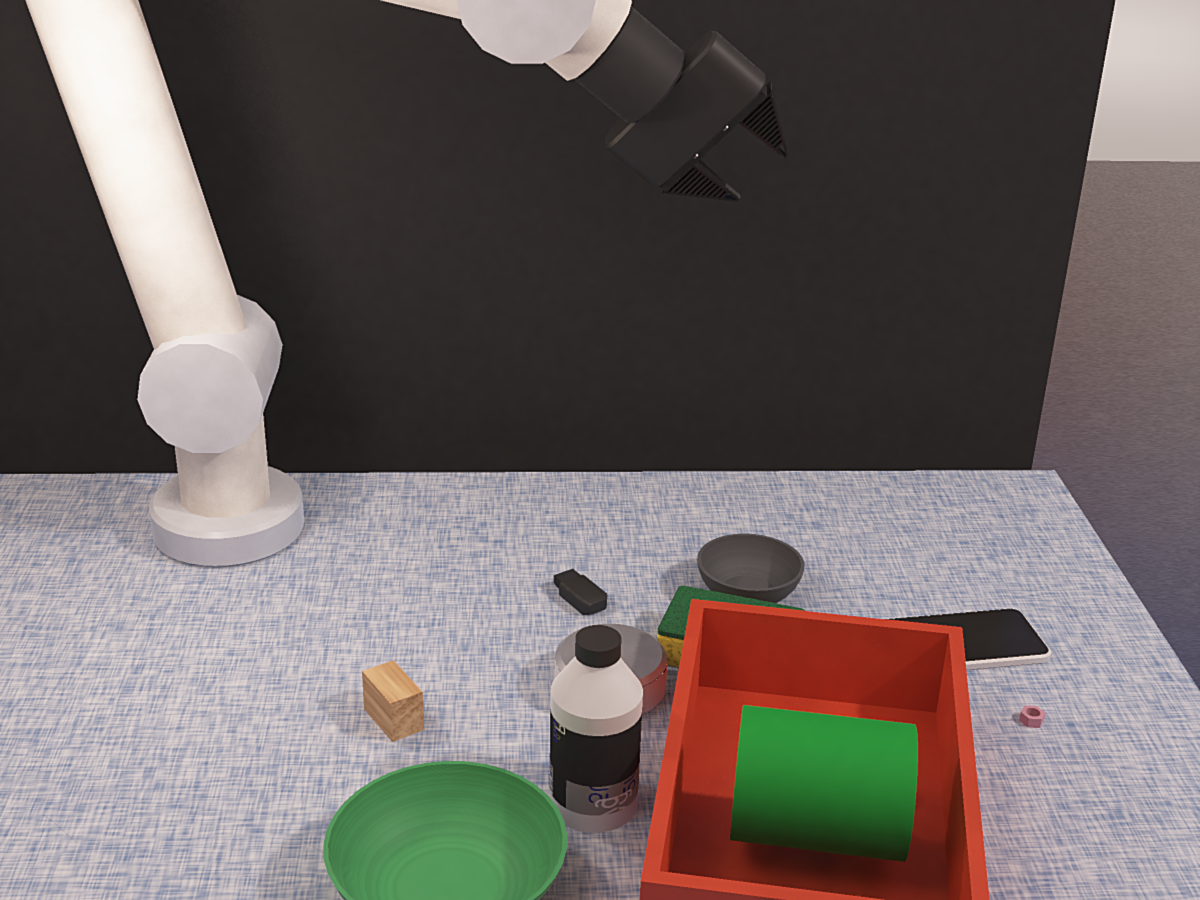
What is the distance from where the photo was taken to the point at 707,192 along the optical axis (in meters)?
1.235

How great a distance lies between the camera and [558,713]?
0.999 m

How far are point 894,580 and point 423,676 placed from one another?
41.8cm

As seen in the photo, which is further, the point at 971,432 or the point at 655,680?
the point at 971,432

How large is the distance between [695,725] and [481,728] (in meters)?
0.158

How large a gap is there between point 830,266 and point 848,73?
188 mm

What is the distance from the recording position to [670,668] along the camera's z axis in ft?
3.924

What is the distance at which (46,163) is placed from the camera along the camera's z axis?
1.395 m

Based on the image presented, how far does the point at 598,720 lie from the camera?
3.232 feet

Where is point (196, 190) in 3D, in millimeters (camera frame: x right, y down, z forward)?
(-319, -205, 1210)

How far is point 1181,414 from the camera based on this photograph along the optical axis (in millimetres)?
3767

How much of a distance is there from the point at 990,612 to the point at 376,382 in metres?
0.633

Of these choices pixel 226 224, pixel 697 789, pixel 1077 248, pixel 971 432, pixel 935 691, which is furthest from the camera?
pixel 1077 248

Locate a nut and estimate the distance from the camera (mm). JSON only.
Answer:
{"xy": [1032, 716], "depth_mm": 1140}

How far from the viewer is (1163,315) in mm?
4329

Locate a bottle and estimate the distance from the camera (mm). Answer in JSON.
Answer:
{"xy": [595, 734], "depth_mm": 990}

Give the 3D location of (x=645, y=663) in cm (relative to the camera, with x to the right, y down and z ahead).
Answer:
(3.4, 16.0, 114.2)

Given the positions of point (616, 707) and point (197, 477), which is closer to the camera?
point (616, 707)

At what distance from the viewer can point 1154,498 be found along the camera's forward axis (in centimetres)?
338.9
